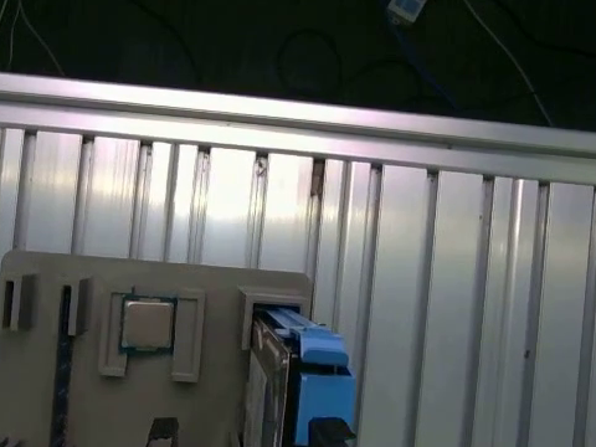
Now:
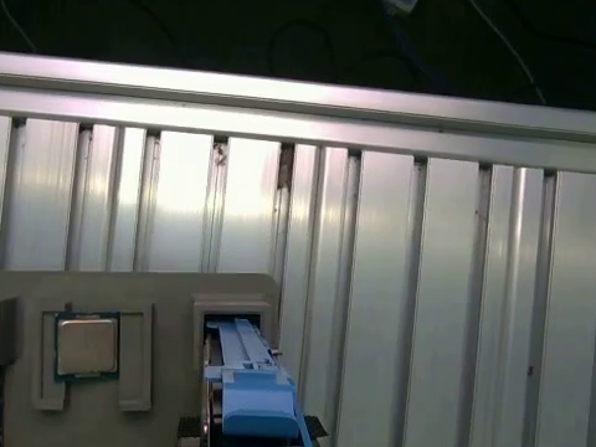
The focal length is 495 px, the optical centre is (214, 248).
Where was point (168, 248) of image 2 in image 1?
[216, 248]
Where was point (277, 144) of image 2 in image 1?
[310, 159]
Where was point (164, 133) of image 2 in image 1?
[213, 149]
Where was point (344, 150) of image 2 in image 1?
[367, 164]
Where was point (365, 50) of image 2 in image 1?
[371, 58]
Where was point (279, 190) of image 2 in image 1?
[312, 199]
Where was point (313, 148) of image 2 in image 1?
[341, 162]
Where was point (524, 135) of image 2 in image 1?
[522, 152]
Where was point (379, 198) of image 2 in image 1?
[397, 205]
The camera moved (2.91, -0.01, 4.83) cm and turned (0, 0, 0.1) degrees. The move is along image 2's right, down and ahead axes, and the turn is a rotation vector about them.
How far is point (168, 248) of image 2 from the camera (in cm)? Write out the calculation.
In image 1: (216, 248)
Lens distortion: small
Corrected for the turn = (216, 248) rotated by (0, 0, -0.1) degrees = (216, 248)
Shift in x = 216 − 168 = 48 px
Pixels from centre = 216 − 214 = 2 px
Depth = (focal length × move right − pixels from centre × move ahead) / shift = (495 × 2.91 − 2 × 4.83) / 48 = (1440.45 − 9.66) / 48 = 1430.79 / 48 = 29.8 cm
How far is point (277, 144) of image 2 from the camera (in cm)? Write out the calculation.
In image 1: (310, 159)
Lens distortion: small
Corrected for the turn = (310, 159) rotated by (0, 0, -0.1) degrees = (310, 159)
Shift in x = 310 − 277 = 33 px
Pixels from centre = 310 − 214 = 96 px
Depth = (focal length × move right − pixels from centre × move ahead) / shift = (495 × 2.91 − 96 × 4.83) / 33 = (1440.45 − 463.68) / 33 = 976.77 / 33 = 29.6 cm
